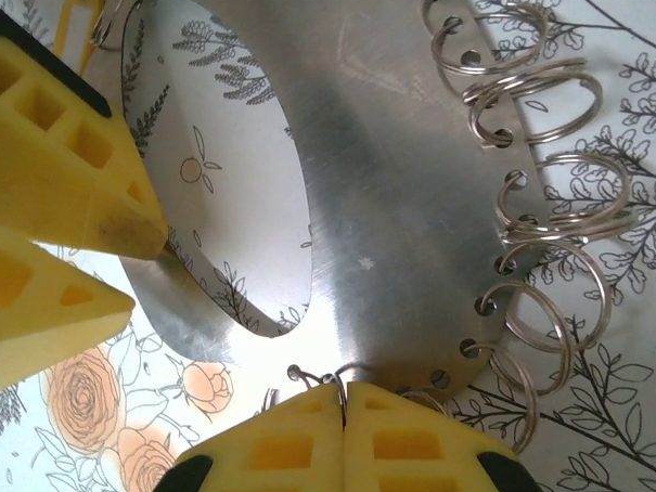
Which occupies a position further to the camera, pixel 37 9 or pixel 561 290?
pixel 37 9

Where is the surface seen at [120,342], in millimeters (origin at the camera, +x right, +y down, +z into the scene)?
(-70, 33, 143)

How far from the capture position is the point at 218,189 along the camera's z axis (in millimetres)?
127

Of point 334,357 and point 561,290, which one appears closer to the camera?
point 561,290

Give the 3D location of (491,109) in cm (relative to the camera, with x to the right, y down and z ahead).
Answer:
(3.7, -3.0, 9.3)

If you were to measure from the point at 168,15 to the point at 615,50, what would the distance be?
0.129 metres

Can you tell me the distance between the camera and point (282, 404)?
0.265 feet

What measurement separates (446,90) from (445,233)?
3.3cm

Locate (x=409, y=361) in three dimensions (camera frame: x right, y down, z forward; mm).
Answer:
(19, 27, 98)

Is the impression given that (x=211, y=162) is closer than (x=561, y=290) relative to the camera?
No

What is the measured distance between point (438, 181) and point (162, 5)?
4.43 inches

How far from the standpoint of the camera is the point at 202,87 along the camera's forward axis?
5.18 inches

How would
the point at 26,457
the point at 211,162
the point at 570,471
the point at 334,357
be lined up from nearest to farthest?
the point at 570,471
the point at 334,357
the point at 211,162
the point at 26,457

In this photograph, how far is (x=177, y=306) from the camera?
5.21 inches

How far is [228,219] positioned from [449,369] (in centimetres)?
7.4

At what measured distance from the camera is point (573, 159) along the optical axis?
0.283 feet

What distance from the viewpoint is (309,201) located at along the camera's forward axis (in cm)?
11.3

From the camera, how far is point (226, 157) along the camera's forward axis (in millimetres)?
126

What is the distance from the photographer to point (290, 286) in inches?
4.53

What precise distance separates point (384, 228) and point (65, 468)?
0.147m

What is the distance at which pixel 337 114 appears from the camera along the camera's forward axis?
0.359 ft

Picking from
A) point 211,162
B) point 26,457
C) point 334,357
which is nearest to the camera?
point 334,357

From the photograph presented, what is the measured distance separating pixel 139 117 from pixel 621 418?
0.157 metres
